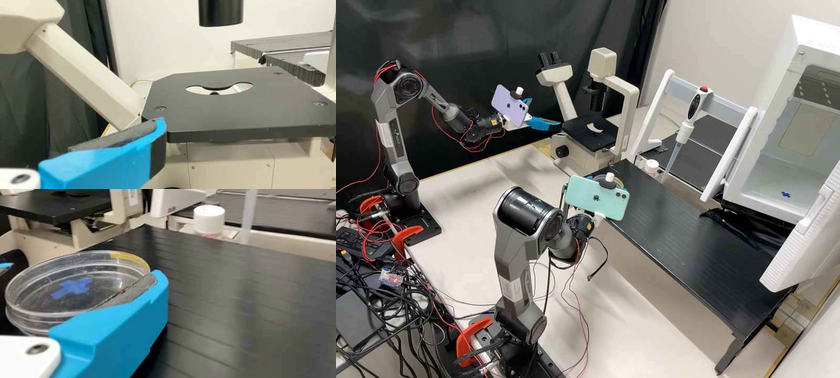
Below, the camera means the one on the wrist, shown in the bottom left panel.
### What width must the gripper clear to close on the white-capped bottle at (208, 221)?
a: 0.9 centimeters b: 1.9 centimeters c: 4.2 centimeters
c

